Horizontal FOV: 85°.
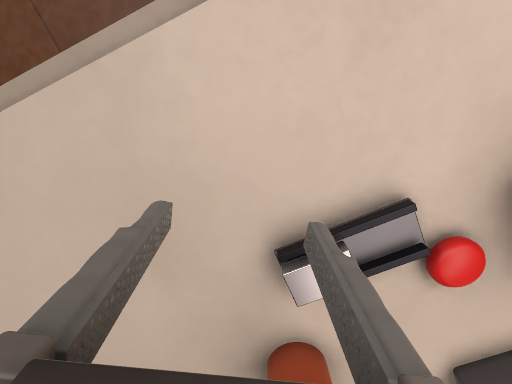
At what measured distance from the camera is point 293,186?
0.385 m

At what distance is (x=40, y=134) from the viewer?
1.221 ft

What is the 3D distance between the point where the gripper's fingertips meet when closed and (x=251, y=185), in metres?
0.221

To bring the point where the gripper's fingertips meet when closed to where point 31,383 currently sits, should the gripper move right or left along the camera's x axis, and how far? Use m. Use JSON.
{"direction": "left", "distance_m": 0.030}

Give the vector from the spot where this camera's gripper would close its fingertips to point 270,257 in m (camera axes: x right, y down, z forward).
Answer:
(0.031, 0.078, 0.249)

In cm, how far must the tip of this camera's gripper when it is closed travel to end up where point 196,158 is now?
23.1

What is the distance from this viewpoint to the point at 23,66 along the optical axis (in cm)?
107.9

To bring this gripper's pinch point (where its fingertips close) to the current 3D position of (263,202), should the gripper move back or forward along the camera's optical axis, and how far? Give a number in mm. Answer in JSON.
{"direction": "forward", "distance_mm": 225}

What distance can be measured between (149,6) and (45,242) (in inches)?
14.28

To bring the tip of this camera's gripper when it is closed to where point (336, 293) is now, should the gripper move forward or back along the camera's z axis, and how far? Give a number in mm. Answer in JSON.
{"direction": "back", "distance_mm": 55}

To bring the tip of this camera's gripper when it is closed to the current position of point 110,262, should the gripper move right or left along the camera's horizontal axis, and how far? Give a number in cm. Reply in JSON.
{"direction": "left", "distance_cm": 4.2}

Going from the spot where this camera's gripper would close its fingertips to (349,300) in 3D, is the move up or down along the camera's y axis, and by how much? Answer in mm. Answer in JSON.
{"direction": "down", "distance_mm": 20}

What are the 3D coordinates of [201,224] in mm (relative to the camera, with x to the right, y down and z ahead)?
(-79, 47, 403)

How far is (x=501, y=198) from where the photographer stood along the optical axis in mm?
383

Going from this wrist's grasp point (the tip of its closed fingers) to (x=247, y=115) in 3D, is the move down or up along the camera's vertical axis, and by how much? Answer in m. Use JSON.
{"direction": "up", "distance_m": 0.118}

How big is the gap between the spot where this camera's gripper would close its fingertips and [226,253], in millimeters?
261

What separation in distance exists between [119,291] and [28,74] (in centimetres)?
40.9

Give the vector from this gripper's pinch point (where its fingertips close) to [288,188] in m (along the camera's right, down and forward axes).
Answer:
(0.055, -0.024, 0.219)

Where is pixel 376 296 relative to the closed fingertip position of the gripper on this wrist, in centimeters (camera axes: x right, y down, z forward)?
(5.5, 2.0, -6.1)

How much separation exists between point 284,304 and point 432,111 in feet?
1.125
